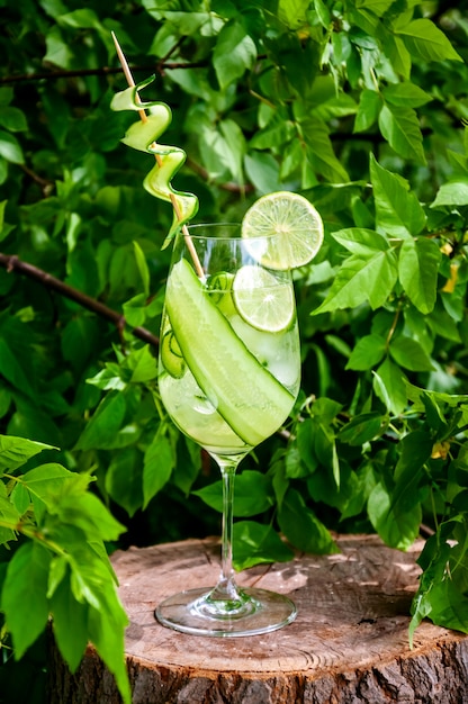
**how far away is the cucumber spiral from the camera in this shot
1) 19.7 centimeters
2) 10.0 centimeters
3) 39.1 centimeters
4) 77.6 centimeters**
4)

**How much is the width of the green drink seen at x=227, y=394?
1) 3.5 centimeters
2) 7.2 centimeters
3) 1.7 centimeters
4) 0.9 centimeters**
2)

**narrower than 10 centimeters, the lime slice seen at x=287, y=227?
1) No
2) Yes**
2)

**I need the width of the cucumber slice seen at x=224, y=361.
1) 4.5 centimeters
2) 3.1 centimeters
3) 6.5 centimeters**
2)

